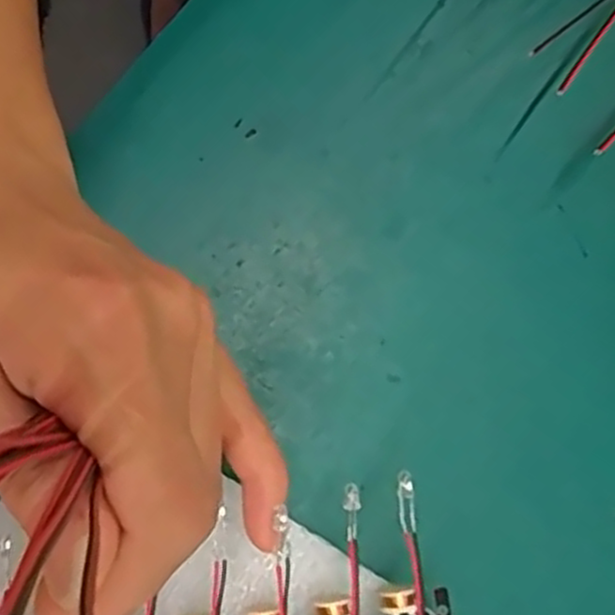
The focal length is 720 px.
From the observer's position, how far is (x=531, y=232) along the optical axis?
0.745ft

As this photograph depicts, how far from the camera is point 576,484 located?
216 millimetres

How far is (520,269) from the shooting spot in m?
0.224

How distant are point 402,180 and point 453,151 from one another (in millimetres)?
19

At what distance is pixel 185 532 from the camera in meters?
0.121

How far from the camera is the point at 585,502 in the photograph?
0.215 meters

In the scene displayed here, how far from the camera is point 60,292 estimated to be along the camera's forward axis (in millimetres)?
120

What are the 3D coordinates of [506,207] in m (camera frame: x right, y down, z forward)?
(0.059, -0.032, 0.227)

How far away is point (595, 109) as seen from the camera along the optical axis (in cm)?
23.9

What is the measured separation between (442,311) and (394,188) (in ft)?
0.128

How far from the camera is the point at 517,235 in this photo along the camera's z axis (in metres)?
0.227

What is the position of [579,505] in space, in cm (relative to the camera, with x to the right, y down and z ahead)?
(7.2, 5.1, 21.5)

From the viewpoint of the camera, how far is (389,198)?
0.720ft

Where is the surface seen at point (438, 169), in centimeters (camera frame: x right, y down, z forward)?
(3.9, -4.4, 22.4)
